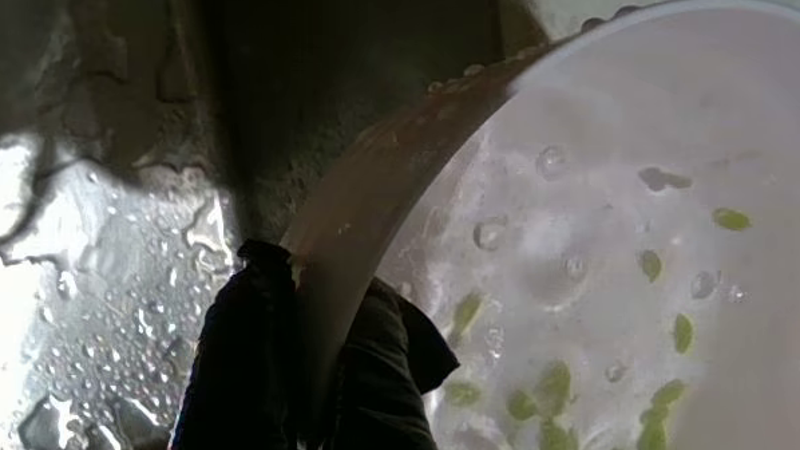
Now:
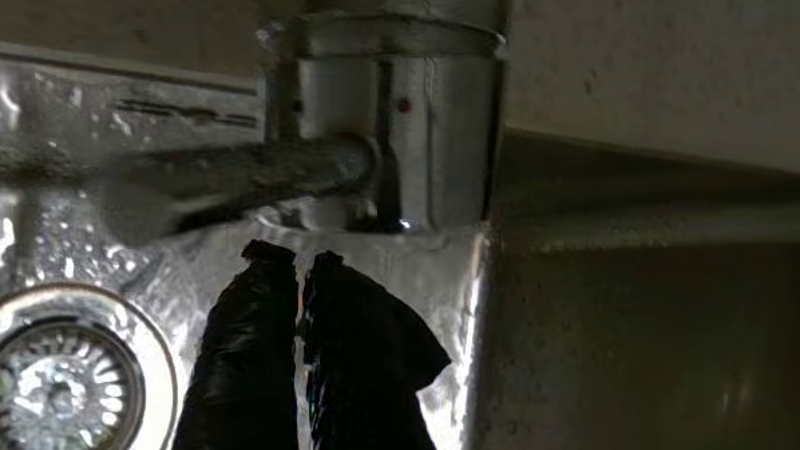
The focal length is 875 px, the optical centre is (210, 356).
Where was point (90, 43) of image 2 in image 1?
out of view
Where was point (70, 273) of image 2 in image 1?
out of view
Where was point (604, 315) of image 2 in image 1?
out of view
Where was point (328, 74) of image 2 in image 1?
out of view
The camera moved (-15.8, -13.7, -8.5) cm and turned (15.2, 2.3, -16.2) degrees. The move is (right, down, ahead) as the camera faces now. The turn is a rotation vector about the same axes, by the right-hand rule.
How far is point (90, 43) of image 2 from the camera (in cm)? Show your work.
Match in image 1: out of view, so can't triangulate
Depth ≈ 21.0 cm
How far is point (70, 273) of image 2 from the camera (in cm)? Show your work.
Match in image 1: out of view, so can't triangulate
Depth ≈ 41.7 cm
